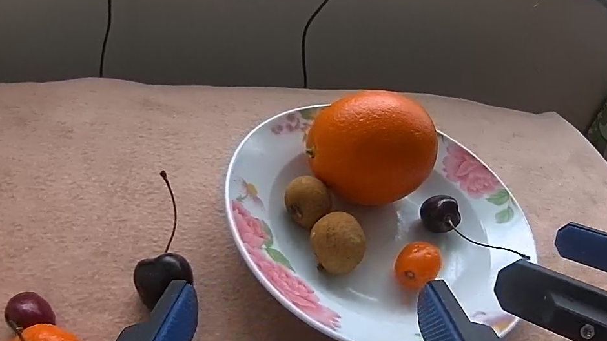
pos of the dark stemmed cherry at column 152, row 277 relative to cam, x right, y down, z forward, in centimeters (-6.6, 4.0, 15.7)
so where's the tangerine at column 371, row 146 relative to the camera? x, y, z please, in centimeters, axes x right, y down, z forward. (3.2, -1.9, 20.0)
